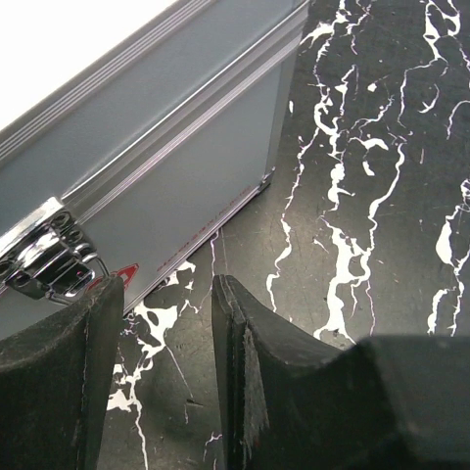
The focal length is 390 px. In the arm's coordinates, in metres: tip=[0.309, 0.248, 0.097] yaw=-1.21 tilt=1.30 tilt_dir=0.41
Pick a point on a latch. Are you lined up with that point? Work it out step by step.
Latch: at (44, 258)
Spot straight below the gripper: (189, 323)
Gap right in the image: about -0.031 m
Gap up in the image: about -0.005 m (measured parallel to the ground, though from here the point appears above the landing spot)
Image right, in the arm's axes = (cos(yaw), sin(yaw)) = (cos(-1.21), sin(-1.21)) = (0.353, -0.936)
Image up, in the arm's axes = (-sin(yaw), cos(yaw)) = (0.936, 0.353)
Move = gap right * image right + gap up * image up = -0.031 * (0.353, -0.936) + (-0.005) * (0.936, 0.353) = (-0.016, 0.027) m
Goal = tip + move = (0.309, 0.248) + (-0.016, 0.027) = (0.293, 0.275) m
Length of the move = sqrt((-0.016)^2 + 0.027^2) = 0.031 m
Lined up (within 0.02 m)? 0.031 >= 0.02, so no
